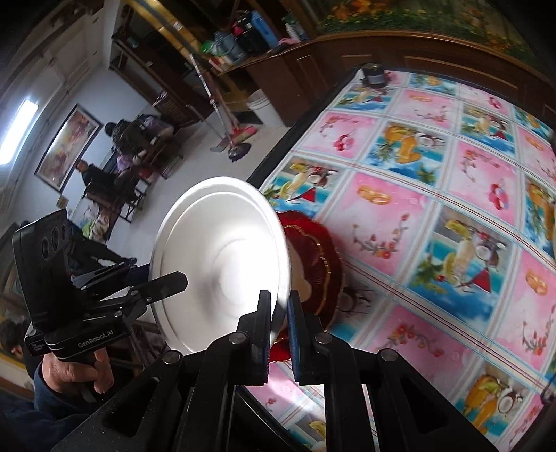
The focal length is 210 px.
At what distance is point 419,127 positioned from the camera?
28.5 centimetres

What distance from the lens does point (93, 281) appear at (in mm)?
160

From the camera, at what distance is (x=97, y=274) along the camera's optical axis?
0.17 m

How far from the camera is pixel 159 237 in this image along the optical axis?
192mm

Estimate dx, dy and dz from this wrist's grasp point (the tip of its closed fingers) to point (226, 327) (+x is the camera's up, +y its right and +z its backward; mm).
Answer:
(-44, -45, -53)

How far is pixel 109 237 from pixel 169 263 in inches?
185.32

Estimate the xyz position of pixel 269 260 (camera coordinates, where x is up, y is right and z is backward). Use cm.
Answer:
(-1.7, -0.4, -17.7)

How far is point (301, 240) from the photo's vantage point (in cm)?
28.4

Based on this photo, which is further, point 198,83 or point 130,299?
point 198,83

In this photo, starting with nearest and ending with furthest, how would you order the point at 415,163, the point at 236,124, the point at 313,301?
the point at 313,301, the point at 415,163, the point at 236,124

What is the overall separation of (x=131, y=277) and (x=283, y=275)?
165 mm

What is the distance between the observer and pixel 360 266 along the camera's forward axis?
0.26 m

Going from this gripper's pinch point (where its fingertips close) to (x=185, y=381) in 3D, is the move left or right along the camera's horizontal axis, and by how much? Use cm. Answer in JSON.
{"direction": "left", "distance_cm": 3.4}

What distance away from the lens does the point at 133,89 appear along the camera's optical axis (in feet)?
9.84

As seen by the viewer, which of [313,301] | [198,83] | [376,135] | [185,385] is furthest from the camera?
[198,83]

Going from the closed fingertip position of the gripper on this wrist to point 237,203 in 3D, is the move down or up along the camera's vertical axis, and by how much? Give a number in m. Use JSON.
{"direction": "up", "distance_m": 0.067}

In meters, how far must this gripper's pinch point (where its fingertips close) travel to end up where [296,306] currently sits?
0.03

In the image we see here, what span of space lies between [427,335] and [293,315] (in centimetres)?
19.4

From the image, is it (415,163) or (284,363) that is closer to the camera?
(284,363)

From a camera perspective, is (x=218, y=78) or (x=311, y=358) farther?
(x=218, y=78)

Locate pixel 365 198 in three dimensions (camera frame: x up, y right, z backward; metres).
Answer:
(0.061, 0.134, -0.292)

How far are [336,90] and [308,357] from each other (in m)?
0.60

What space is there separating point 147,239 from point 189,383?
273.6cm

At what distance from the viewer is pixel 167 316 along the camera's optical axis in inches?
7.06

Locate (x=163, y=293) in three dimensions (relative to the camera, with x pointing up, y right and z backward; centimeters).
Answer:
(-4.6, -9.6, -16.2)

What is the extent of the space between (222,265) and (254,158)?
177.9cm

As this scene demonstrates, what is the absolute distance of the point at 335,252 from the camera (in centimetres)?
23.3
